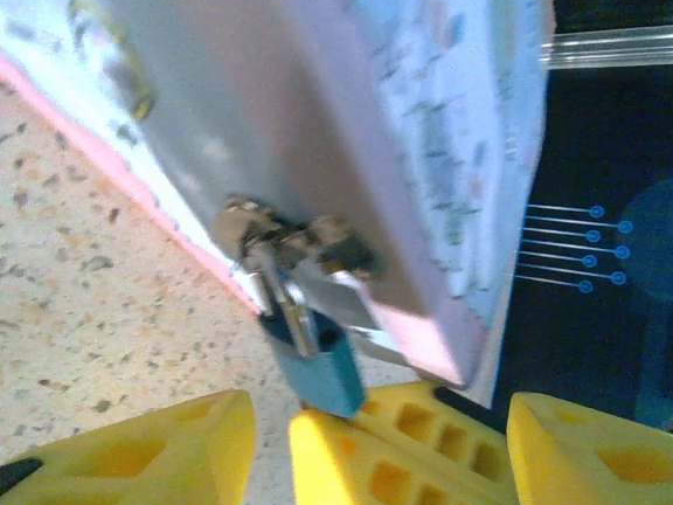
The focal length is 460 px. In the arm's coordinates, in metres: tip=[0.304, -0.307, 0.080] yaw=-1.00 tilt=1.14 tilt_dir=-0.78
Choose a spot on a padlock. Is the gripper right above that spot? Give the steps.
Padlock: at (317, 360)
Going straight down, the gripper lands at: (147, 344)
Error right in the picture: about 0.003 m
Error up in the picture: about 0.006 m, after correcting for the viewing angle (in raw pixels, the point is below the landing spot)
Picture right, in the arm's axes = (cos(yaw), sin(yaw)) = (cos(-1.00), sin(-1.00)) = (0.540, -0.841)
Picture up, in the arm's axes = (-sin(yaw), cos(yaw)) = (0.841, 0.540)
Move = error right * picture right + error up * picture up = 0.003 * (0.540, -0.841) + 0.006 * (0.841, 0.540) = (0.007, 0.001) m
Target = tip + move = (0.304, -0.307) + (0.007, 0.001) = (0.311, -0.306) m
Length of the move = sqrt(0.007^2 + 0.001^2) = 0.007 m
Lined up (within 0.02 m)? 0.007 < 0.02, so yes
